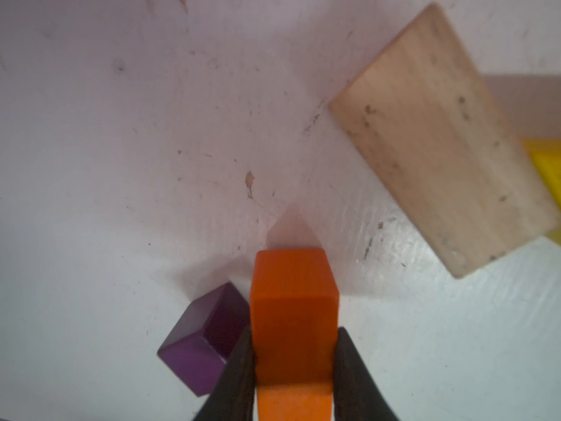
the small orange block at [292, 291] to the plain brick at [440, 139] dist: 0.059 metres
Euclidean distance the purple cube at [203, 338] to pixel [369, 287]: 0.075 metres
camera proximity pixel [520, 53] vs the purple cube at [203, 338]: pixel [520, 53]
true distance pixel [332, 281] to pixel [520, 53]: 0.087 metres
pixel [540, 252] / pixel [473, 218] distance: 0.056 metres
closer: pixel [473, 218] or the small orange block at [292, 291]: pixel [473, 218]
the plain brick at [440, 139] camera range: 0.054 metres
